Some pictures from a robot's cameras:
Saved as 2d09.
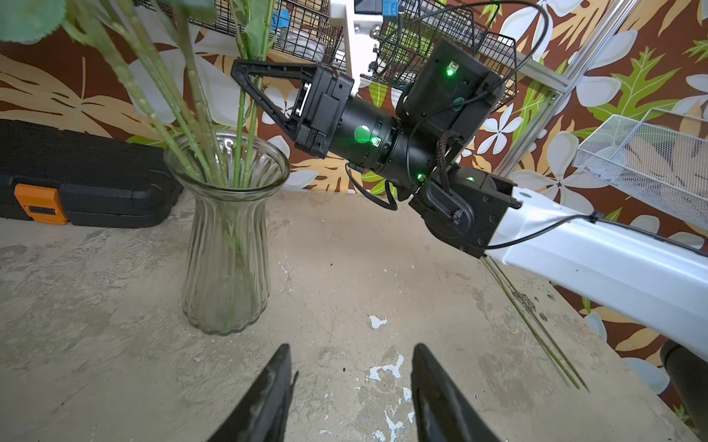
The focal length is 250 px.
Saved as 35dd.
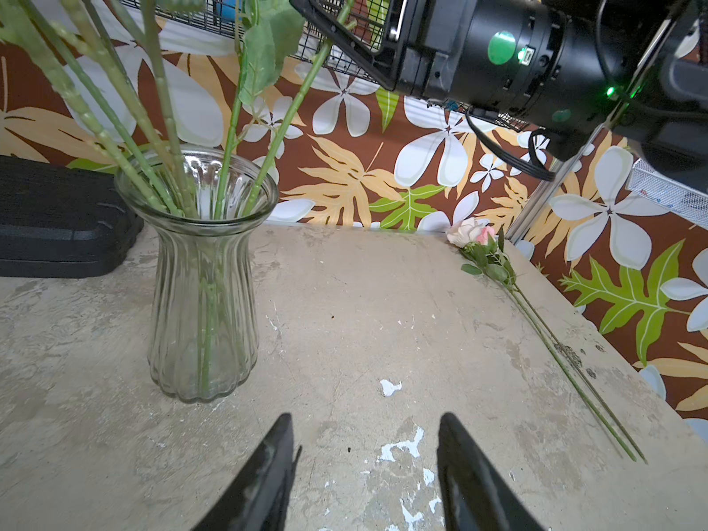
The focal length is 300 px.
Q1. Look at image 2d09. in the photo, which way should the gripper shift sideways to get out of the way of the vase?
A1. Right.

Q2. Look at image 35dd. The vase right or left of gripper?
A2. Left.

